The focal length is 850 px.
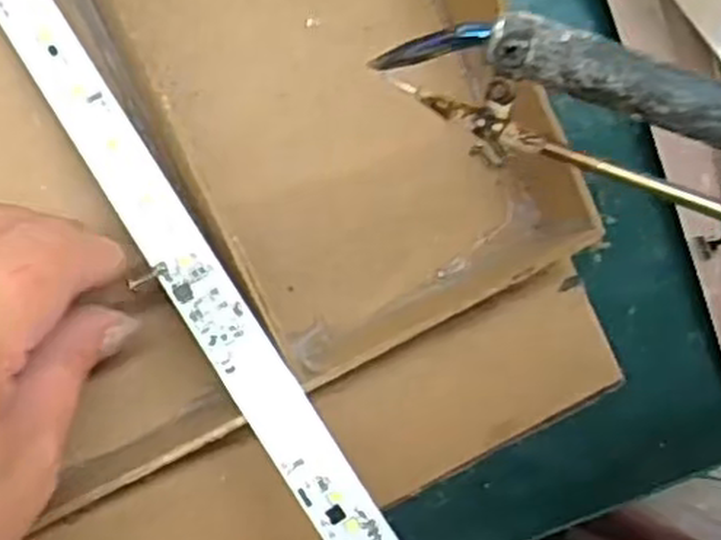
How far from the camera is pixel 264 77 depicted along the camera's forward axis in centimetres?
27.2

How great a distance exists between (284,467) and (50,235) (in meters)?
0.09

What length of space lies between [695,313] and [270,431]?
0.17m

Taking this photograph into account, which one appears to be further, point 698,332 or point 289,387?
point 698,332

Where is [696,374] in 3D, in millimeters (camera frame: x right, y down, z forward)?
(117, 38, 321)

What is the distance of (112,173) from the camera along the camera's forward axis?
24.4 cm

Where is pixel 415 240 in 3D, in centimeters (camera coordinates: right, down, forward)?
(1.8, -0.9, 29.1)

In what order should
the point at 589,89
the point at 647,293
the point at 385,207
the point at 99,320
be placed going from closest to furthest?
the point at 589,89, the point at 99,320, the point at 385,207, the point at 647,293

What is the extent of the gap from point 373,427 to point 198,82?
0.415ft

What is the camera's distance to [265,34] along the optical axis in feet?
0.91

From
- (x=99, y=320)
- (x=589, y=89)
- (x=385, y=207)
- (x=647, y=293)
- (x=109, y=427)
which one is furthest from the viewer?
(x=647, y=293)

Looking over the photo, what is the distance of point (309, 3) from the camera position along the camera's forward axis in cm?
28.1

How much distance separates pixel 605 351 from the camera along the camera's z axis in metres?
0.31

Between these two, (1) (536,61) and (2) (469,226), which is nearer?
(1) (536,61)

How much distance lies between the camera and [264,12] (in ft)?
0.91

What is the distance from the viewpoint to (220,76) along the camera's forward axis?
10.56 inches

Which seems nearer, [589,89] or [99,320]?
[589,89]

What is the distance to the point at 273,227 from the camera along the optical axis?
0.903ft

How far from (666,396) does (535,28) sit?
17.3 cm

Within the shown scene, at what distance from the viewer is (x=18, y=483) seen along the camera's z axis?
182mm

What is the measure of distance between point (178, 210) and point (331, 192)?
0.06 metres

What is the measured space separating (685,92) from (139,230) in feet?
0.47

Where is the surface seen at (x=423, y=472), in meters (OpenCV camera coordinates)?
(0.020, 0.068, 0.288)
